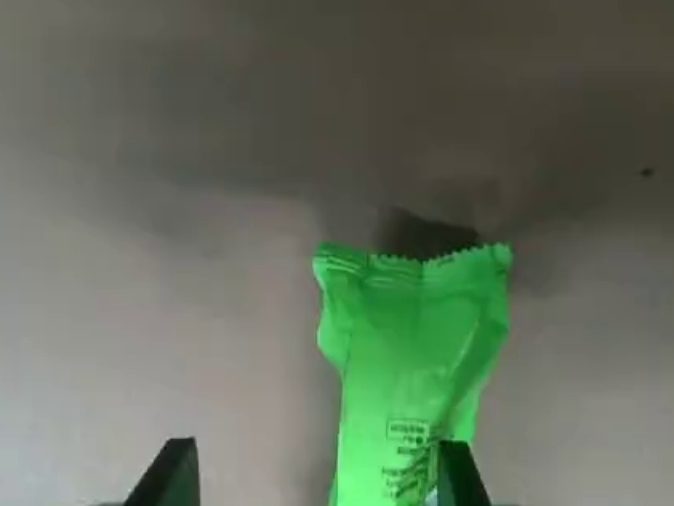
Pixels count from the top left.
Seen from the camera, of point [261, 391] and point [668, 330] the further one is point [261, 391].
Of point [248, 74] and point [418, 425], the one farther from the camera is point [248, 74].
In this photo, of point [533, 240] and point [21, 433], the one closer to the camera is point [533, 240].
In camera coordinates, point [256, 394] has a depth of 207 mm.
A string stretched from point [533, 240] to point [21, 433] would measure 194 mm.
